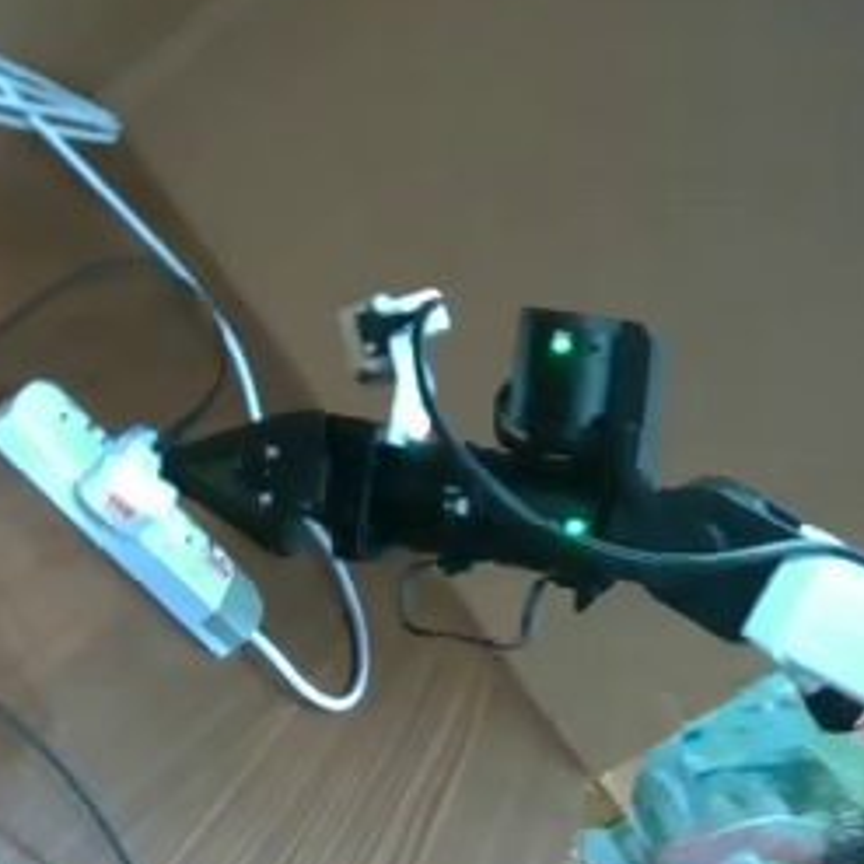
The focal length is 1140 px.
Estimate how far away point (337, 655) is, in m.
0.831
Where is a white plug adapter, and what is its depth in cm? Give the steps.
Pixel: (85, 466)
Edge pixels: (21, 390), (259, 617)
Size in the image = sqrt((259 - 21)**2 + (617 - 390)**2) = 329 px
Physical size ~ 20.1 cm
Distance = focal length * physical size / size in the image = 1140 * 20.1 / 329 = 69.6 cm
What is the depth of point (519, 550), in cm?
52.0
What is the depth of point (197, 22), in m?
0.972
